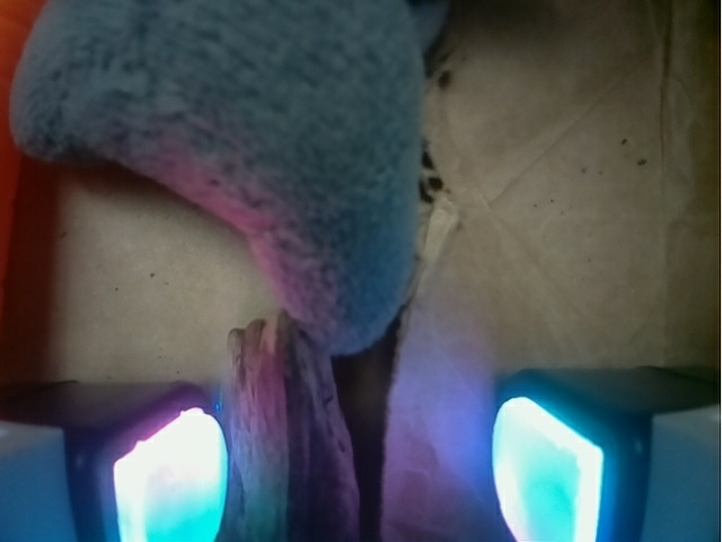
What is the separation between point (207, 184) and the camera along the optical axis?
0.177 feet

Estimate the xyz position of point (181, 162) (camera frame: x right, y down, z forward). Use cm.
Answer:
(-2.3, -1.6, 5.3)

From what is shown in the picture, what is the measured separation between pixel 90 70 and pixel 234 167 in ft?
0.082

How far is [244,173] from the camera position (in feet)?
0.167

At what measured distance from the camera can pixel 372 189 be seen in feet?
0.180

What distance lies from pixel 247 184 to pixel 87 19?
0.033 m

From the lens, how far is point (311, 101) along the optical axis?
0.157ft

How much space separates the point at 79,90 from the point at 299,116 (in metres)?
0.034

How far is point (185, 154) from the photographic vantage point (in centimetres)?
5.1

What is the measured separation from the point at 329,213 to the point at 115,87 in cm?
3.4

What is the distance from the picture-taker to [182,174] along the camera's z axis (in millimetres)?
54

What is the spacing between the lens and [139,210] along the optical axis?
89mm

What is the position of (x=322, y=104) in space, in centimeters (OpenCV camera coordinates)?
(-0.3, -2.3, 4.8)

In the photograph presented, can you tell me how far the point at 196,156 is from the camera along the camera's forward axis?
51 mm

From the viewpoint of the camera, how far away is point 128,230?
8.9 cm

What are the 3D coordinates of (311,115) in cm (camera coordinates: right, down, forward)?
(-0.4, -2.1, 4.8)
